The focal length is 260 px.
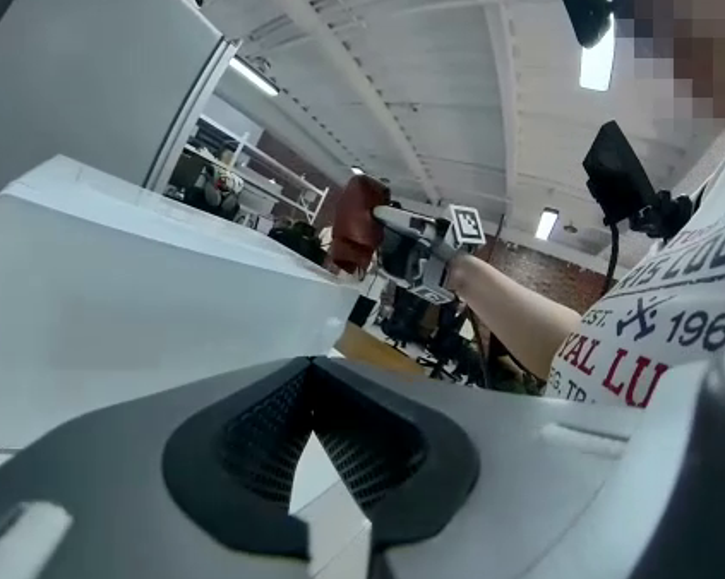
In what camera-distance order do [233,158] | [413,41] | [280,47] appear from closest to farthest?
[413,41] < [280,47] < [233,158]

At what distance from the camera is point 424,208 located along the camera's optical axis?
4614mm

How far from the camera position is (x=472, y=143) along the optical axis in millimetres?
2911

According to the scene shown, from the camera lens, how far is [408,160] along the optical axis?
367.9 cm

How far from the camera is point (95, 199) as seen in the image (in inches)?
5.24

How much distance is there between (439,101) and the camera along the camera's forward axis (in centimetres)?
235.5

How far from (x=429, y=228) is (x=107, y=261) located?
0.406m

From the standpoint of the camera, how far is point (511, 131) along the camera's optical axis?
6.945 feet

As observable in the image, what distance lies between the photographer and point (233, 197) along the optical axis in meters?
1.815

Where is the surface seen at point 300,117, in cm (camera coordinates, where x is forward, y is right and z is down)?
(343.9, -89.4, -272.3)

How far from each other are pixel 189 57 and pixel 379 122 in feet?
9.777

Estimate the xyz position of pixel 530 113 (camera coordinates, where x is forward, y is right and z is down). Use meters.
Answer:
(1.985, 1.689, -1.543)

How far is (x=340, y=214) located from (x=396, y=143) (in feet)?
11.416

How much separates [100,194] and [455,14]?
2.357 meters

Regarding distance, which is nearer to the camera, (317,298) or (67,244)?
(67,244)

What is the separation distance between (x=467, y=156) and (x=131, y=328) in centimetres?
398.9

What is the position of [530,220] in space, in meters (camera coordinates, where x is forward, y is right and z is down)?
(4.044, 2.853, -1.035)

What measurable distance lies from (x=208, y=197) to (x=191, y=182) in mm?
318

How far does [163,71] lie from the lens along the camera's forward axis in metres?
0.367

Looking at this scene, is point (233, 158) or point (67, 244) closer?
point (67, 244)

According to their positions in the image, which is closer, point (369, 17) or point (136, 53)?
point (136, 53)

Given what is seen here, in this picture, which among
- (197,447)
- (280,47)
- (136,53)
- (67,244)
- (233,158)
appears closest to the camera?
(197,447)

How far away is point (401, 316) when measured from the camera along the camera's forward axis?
3.693m
